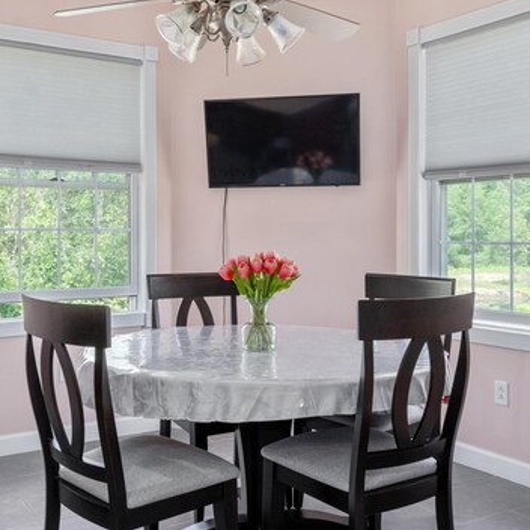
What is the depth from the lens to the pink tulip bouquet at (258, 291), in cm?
228.9
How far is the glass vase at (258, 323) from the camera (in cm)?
229.9
